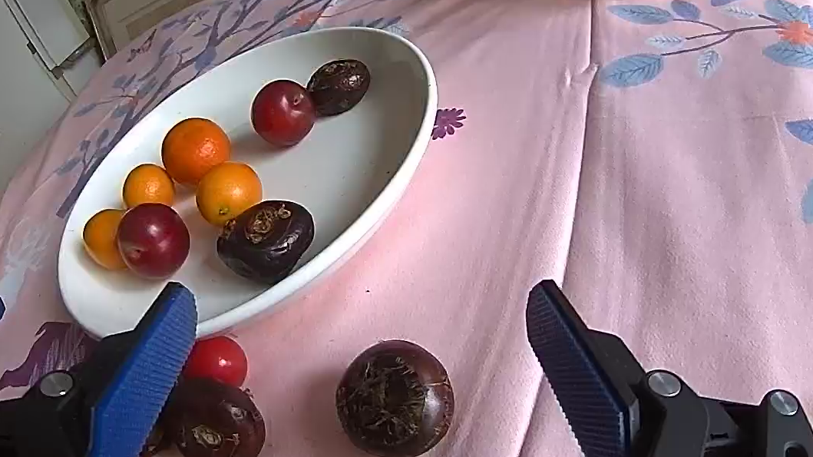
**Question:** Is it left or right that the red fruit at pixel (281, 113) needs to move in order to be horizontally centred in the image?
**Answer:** Right.

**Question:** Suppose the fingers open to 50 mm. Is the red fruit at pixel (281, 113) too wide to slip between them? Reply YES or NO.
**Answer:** NO.

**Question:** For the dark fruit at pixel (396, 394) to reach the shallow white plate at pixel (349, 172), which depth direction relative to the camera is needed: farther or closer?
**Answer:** Farther.

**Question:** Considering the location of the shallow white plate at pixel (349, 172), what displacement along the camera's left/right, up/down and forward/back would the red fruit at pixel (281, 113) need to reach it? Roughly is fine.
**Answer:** Right 40 mm; down 34 mm; back 18 mm.

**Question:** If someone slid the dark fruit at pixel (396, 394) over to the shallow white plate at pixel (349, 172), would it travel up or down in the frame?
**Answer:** Up.

